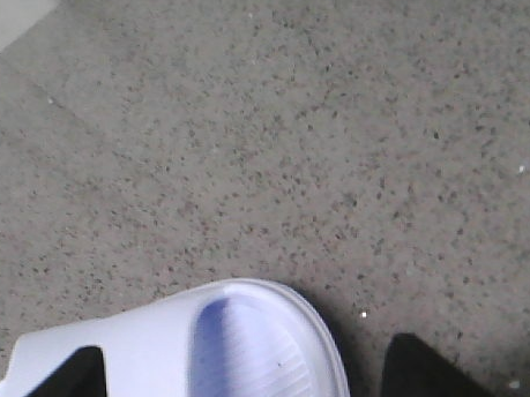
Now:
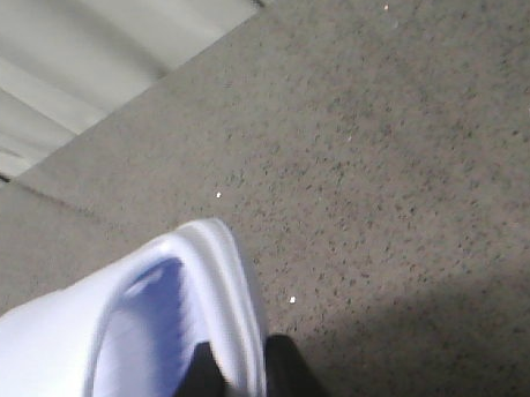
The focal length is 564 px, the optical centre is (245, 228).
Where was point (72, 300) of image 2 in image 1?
moved
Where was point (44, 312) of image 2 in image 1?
moved
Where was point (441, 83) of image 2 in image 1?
[77, 146]
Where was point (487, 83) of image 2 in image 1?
[110, 141]
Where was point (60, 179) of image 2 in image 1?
out of view
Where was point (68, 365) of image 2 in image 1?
moved
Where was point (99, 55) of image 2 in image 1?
out of view
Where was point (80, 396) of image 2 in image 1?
moved
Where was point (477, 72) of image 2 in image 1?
[103, 132]
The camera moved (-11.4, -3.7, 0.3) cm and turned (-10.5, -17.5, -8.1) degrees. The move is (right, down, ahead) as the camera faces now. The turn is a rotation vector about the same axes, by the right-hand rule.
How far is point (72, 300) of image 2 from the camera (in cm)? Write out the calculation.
Match in image 1: it moved, so can't triangulate
Depth: about 16.1 cm
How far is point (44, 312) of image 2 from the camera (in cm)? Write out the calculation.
Match in image 1: it moved, so can't triangulate
Depth: about 16.7 cm
